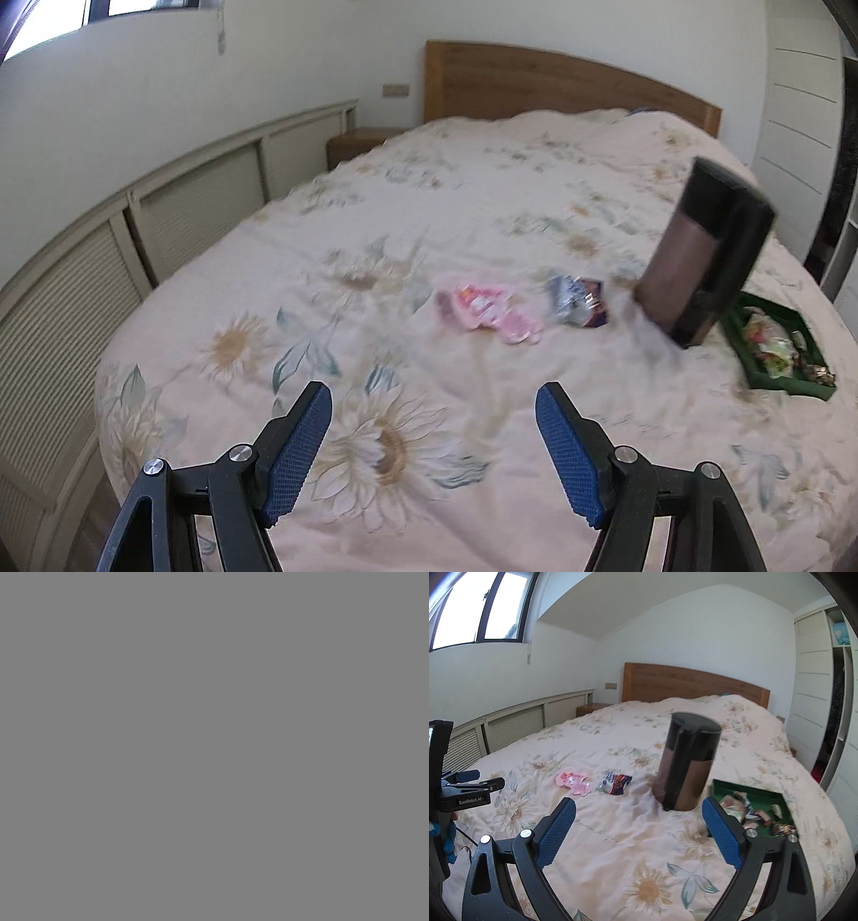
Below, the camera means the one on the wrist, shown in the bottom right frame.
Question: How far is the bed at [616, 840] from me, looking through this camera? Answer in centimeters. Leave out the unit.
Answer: 31

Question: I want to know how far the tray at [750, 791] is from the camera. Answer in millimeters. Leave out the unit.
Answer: 464

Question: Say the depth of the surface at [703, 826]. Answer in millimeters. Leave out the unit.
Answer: 347

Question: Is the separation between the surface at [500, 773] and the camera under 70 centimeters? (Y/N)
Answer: Y

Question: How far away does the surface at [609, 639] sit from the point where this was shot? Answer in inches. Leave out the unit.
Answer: 71

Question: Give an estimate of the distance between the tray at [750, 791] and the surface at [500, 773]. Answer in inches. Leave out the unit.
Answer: 34

